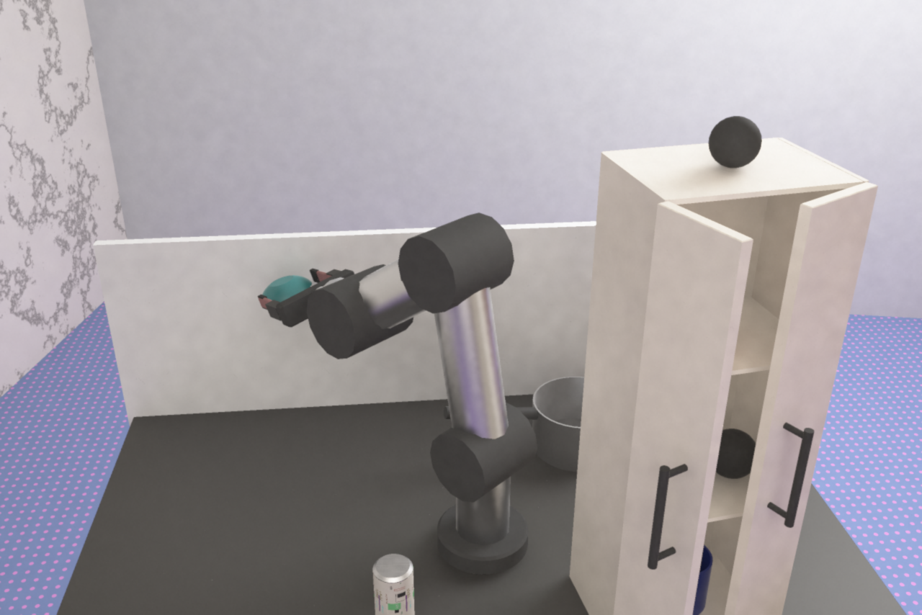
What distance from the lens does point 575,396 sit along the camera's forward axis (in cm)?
169.5

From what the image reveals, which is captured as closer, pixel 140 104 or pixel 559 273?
pixel 559 273

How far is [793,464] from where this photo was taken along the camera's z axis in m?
1.075

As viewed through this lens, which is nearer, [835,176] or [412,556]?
[835,176]

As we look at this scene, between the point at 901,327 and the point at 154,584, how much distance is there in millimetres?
3376

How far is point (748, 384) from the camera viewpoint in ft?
4.037

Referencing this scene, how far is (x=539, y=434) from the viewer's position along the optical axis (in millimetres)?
1589

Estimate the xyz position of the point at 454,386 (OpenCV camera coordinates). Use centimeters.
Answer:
(-1.0, 11.1, 125.9)

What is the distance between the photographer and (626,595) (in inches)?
43.96

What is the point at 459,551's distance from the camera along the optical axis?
1.344 m

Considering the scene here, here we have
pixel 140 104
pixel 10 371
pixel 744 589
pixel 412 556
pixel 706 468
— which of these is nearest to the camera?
pixel 706 468

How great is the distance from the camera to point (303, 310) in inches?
56.06

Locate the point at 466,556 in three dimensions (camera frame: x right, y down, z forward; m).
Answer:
(0.008, 0.373, 1.338)

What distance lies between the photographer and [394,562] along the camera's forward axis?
1.185m

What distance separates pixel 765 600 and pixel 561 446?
466 millimetres

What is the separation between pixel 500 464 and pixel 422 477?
319 millimetres

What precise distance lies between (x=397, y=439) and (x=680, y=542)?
75.9cm

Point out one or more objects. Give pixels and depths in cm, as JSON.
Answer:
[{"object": "bowl", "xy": [286, 287], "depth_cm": 153.6}]
